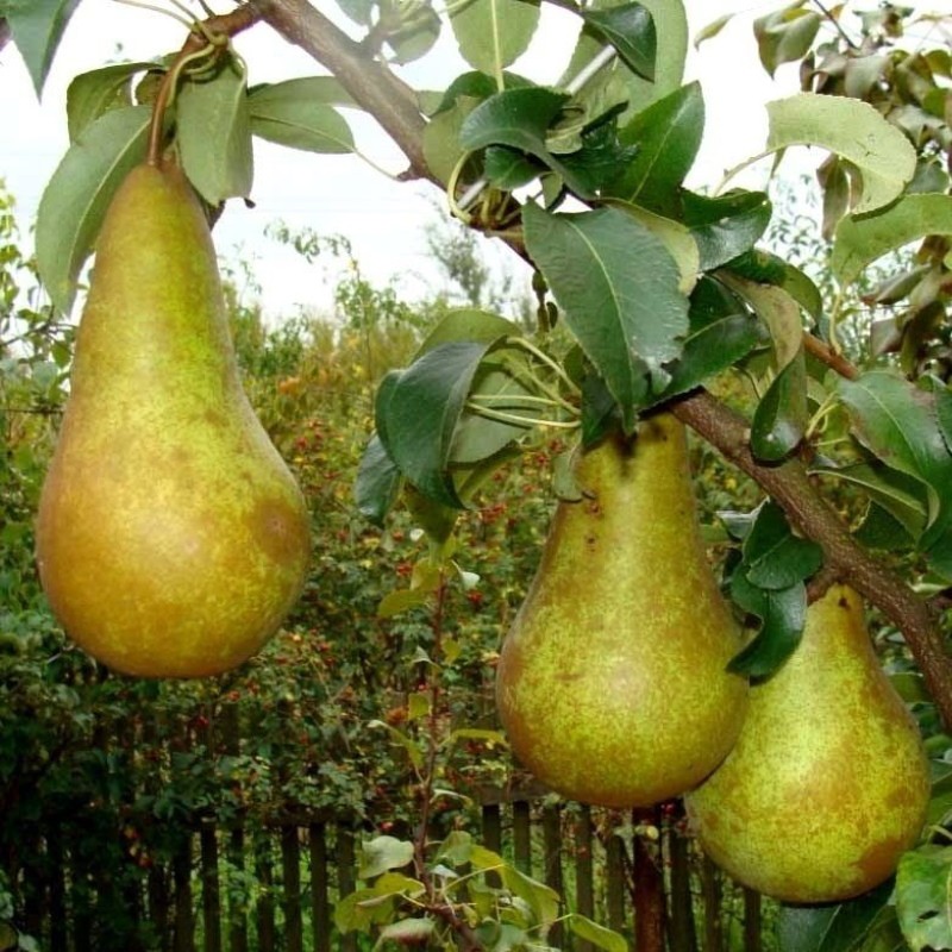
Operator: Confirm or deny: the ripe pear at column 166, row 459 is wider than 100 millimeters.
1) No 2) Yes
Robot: 1)
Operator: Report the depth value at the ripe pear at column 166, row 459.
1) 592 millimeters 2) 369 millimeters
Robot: 1)
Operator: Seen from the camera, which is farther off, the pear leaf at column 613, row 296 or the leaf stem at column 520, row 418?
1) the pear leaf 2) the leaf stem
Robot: 2)
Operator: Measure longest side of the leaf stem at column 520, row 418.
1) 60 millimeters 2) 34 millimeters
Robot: 2)
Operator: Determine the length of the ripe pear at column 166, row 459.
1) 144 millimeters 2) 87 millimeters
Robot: 1)
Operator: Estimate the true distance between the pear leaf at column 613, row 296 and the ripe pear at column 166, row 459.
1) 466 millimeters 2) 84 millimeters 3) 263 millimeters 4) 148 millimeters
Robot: 4)
